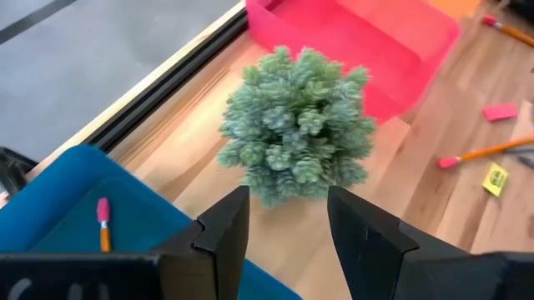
Which way must the pink-tipped orange pencil at (103,207) move to reach the plant at (297,128), left or right?
Answer:
Right.
Is the gripper opening of 10 centimetres too narrow to fit around the plant at (297,128)? (yes/no)
Answer:
Yes.
Which direction in the image, down or up, should the pink-tipped orange pencil at (103,207) be moved toward the plant at (297,128)?
Answer:
Up.
